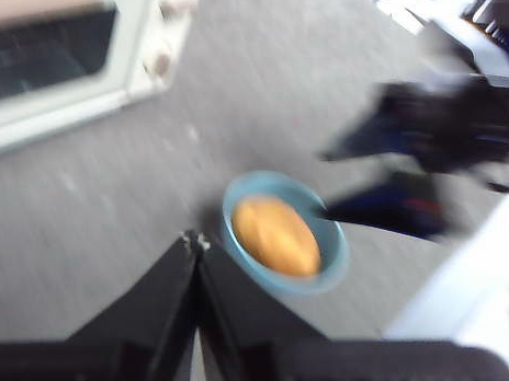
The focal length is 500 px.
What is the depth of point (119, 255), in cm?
46.3
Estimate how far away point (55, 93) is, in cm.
48.9
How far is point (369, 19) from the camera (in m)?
0.980
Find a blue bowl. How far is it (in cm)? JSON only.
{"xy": [255, 183], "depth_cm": 50.8}
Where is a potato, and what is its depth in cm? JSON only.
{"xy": [271, 231], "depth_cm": 46.5}
